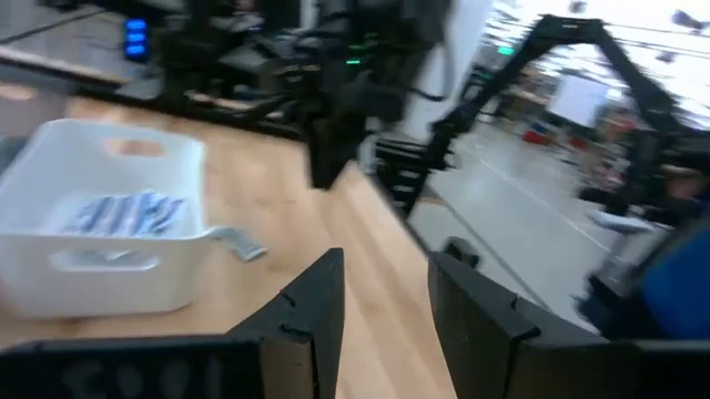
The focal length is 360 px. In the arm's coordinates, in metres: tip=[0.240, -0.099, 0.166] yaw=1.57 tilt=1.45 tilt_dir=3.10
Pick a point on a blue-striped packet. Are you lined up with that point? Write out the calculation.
Blue-striped packet: at (169, 215)
Going straight down, the gripper lands: below the image
Offset right in the image ≈ -0.153 m
Offset up in the image ≈ 0.224 m
Image right, in the arm's axes = (cos(yaw), sin(yaw)) = (cos(1.57), sin(1.57)) = (0.001, 1.000)
Image up, in the arm's axes = (-sin(yaw), cos(yaw)) = (-1.000, 0.001)
Move = offset right × image right + offset up × image up = -0.153 × (0.001, 1.000) + 0.224 × (-1.000, 0.001) = (-0.224, -0.153) m
New position = tip + move = (0.240, -0.099) + (-0.224, -0.153) = (0.016, -0.252) m
Length of the move = √((-0.224)² + (-0.153)²) = 0.271 m
Lined up (within 0.02 m)? 0.271 ≥ 0.02, so no
